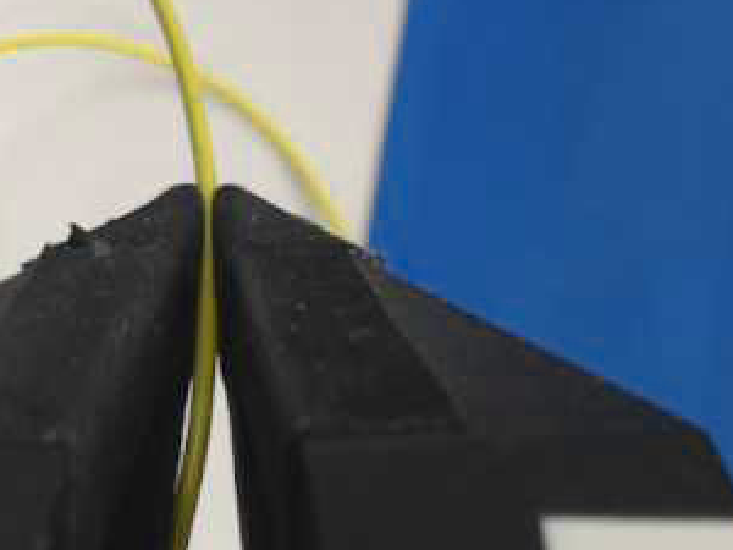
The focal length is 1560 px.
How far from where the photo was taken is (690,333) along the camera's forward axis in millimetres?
316

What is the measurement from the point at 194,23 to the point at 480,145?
61mm

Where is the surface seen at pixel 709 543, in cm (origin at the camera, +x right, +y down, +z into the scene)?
(1.5, 1.2, 7.3)

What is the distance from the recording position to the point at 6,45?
273mm

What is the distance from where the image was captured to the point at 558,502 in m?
0.075

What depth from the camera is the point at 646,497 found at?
76 mm

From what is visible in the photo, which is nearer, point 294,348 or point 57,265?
point 294,348

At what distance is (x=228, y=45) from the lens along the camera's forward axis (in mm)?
287

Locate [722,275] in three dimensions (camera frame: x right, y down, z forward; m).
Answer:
(0.069, 0.000, 0.316)

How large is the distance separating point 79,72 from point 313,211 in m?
0.052

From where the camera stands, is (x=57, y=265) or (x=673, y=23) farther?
(x=673, y=23)

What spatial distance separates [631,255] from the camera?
31.2cm

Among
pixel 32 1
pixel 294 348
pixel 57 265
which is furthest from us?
pixel 32 1

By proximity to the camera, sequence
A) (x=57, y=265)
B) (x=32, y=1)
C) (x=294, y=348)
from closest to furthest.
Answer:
1. (x=294, y=348)
2. (x=57, y=265)
3. (x=32, y=1)

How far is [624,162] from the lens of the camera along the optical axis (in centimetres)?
31.0

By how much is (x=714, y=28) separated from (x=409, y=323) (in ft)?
0.726

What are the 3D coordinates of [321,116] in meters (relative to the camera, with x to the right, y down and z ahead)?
(-0.008, -0.030, 0.294)

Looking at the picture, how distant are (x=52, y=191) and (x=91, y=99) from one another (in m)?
0.019

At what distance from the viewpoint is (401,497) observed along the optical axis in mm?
75

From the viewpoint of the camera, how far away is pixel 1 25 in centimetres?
27.6

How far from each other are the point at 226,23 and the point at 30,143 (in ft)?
0.140

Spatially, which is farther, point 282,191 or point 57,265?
point 282,191

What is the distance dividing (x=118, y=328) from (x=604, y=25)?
0.724 feet
